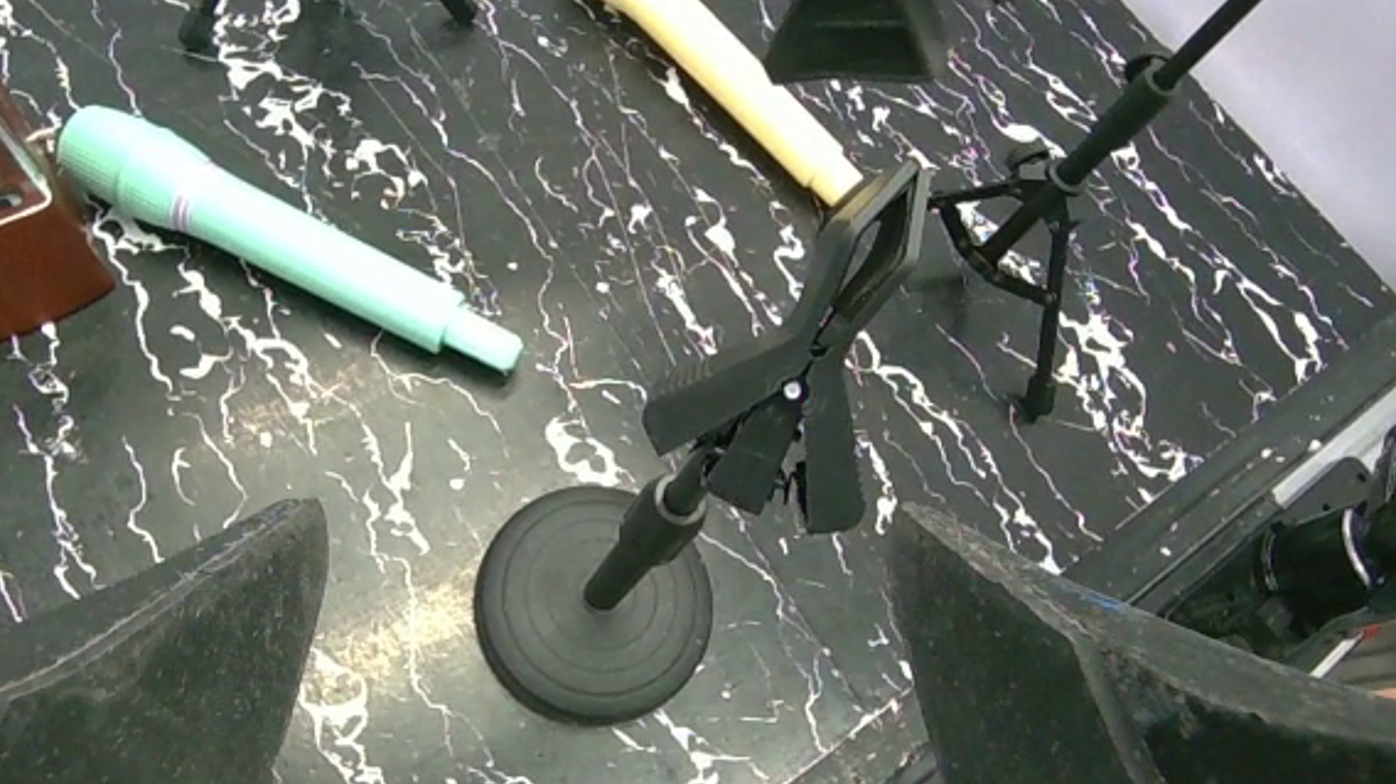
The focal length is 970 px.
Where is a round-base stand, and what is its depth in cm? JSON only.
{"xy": [591, 667], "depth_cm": 42.0}
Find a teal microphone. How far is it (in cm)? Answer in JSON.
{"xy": [131, 163], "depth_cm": 44.5}
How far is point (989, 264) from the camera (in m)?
0.554
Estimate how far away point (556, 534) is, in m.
0.444
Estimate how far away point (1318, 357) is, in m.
0.616
